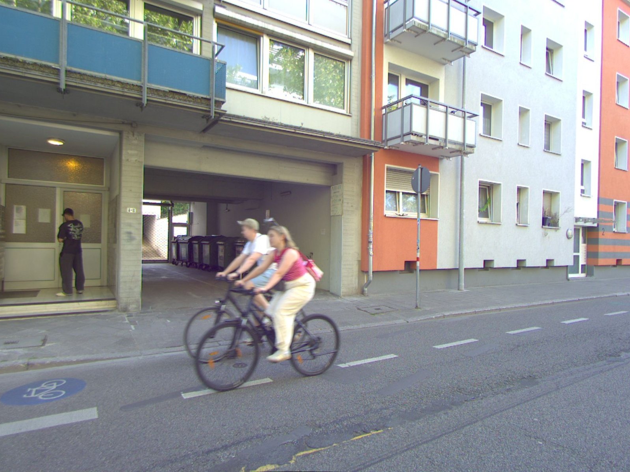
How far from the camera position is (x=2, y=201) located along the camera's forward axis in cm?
824

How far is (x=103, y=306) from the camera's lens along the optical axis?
733 cm

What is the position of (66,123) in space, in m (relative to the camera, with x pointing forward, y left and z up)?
(7.01, 4.61, 2.01)

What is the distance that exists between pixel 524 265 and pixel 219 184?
11.6 meters

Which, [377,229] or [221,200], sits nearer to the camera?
[377,229]

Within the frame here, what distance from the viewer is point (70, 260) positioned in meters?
7.84

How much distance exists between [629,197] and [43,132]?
919 inches

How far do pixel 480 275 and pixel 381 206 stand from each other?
16.8ft

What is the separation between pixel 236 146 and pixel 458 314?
6040 millimetres

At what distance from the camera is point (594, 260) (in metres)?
17.3

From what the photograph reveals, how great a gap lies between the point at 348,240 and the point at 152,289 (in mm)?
5122

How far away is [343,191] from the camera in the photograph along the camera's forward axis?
398 inches

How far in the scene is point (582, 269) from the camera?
17.6 m

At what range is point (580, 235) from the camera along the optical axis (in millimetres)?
17635

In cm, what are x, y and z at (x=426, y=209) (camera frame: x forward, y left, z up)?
(1201, -340, 78)

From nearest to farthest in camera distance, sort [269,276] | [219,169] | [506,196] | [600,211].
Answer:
[269,276]
[219,169]
[506,196]
[600,211]

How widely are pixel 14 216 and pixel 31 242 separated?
25.6 inches

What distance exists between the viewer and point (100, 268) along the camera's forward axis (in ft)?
30.3

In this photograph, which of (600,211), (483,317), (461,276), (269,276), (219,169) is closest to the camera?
(269,276)

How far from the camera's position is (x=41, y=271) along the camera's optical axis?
8.62m

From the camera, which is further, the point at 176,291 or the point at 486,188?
the point at 486,188

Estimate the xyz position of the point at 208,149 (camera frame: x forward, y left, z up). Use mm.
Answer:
(8726, 2431, 1896)

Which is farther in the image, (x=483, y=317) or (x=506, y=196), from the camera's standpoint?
(x=506, y=196)
